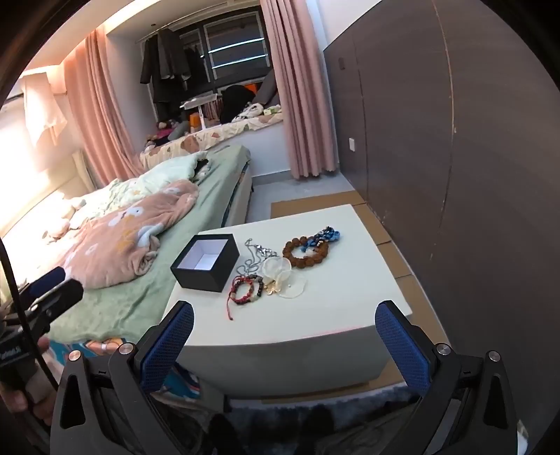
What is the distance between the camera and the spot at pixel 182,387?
35.5 cm.
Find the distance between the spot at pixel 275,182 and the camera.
201.5 cm.
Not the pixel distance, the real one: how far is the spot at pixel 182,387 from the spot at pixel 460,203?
87.7 cm.
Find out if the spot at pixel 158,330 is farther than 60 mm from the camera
Yes.
